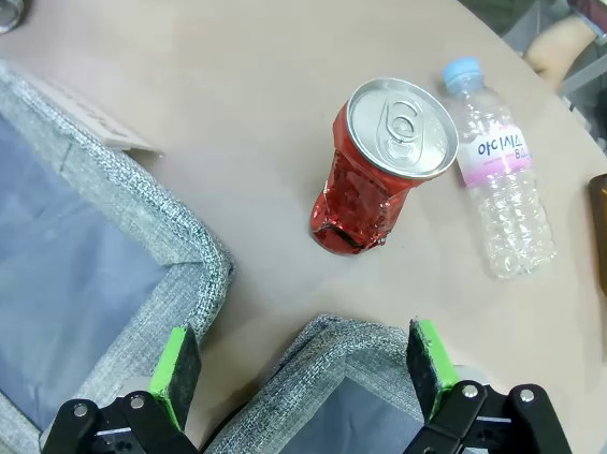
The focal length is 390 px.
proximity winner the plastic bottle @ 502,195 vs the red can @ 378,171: the red can
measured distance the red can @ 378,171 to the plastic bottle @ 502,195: 17.6 cm
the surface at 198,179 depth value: 25.7 cm
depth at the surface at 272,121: 27.1 cm
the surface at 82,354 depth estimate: 22.2 cm
